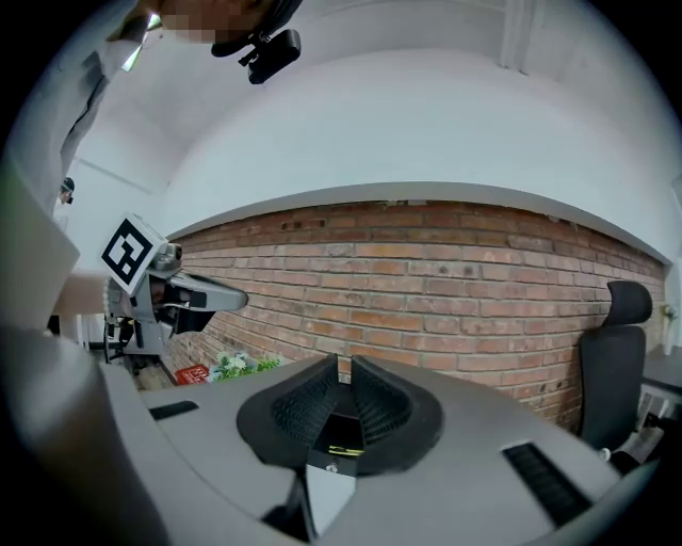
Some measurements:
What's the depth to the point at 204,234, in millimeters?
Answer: Around 1028 millimeters
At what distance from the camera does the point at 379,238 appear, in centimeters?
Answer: Around 58.6 centimeters
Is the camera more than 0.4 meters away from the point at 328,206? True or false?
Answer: True
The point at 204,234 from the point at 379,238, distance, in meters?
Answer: Around 1.320 meters
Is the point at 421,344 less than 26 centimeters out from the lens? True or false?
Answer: False
